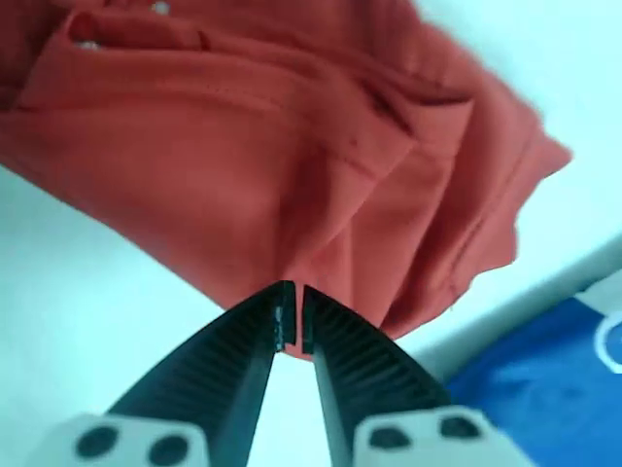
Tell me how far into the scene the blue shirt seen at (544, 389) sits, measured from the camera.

162 millimeters

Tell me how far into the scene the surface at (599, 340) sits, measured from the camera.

152 millimeters

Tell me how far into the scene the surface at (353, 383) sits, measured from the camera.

90 millimeters

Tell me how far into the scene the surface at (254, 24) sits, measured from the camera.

127 millimeters

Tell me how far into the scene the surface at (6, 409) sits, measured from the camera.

207 millimeters

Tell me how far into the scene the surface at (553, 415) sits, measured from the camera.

164 millimeters

